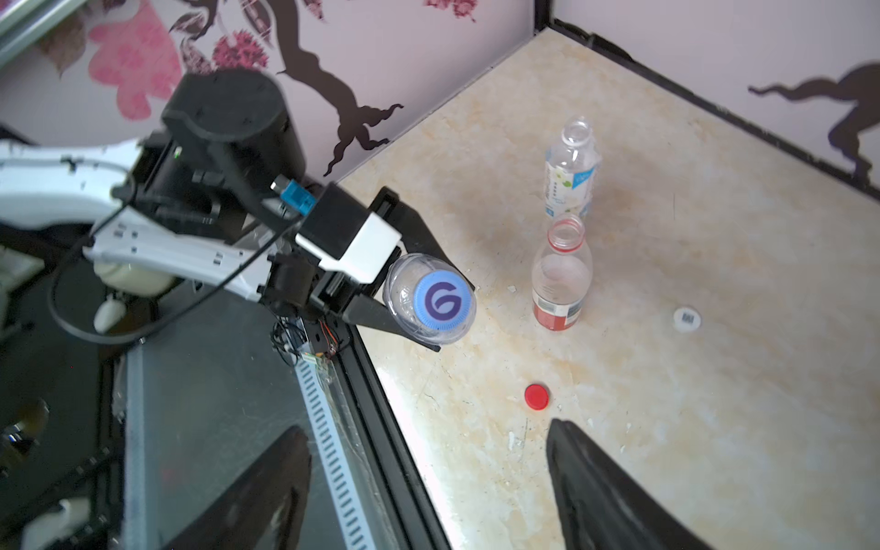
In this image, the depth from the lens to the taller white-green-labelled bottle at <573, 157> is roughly 35.6 cm.
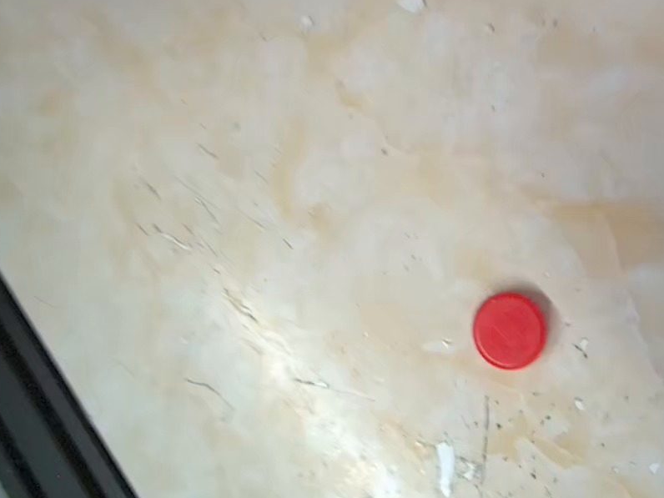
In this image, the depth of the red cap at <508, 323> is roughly 23.2 cm.
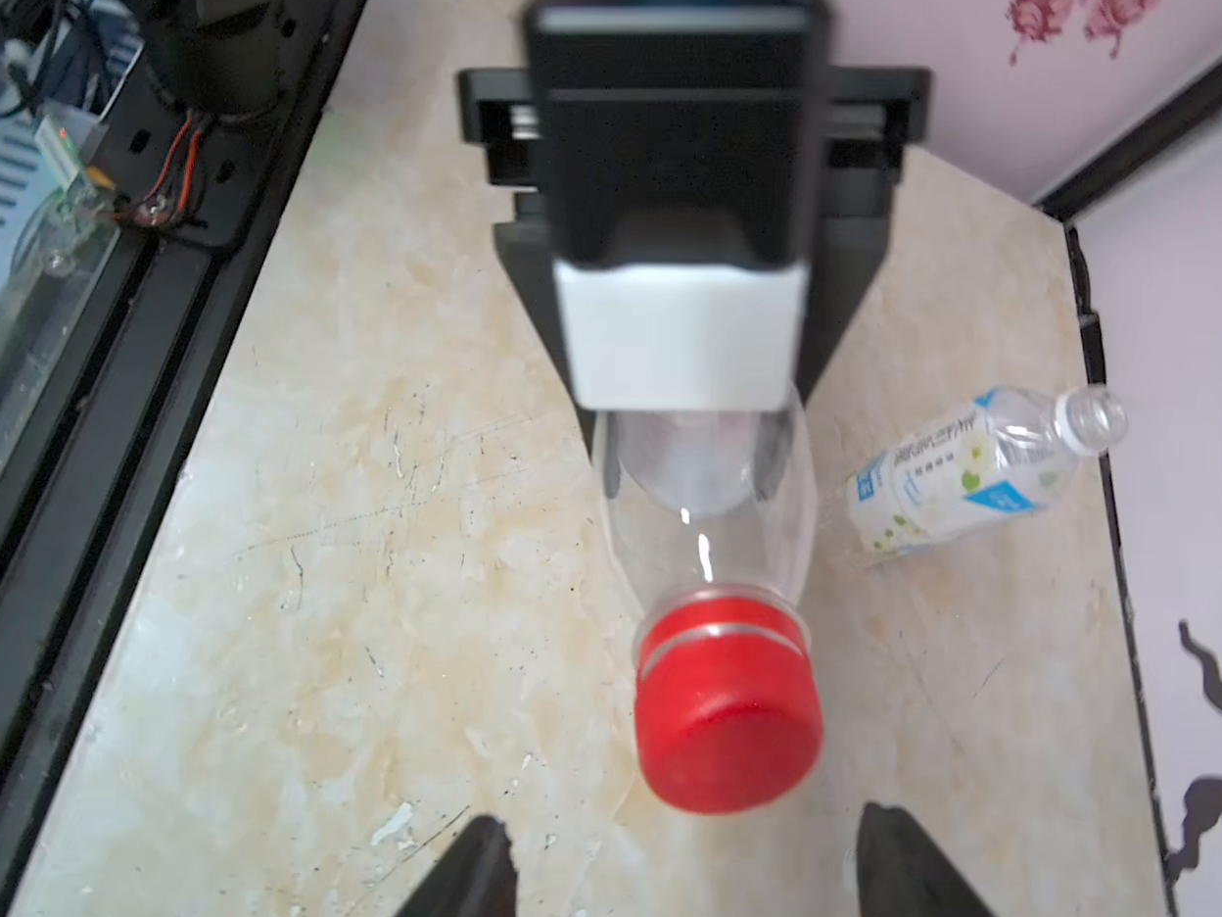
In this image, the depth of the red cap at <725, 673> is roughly 10.6 cm.
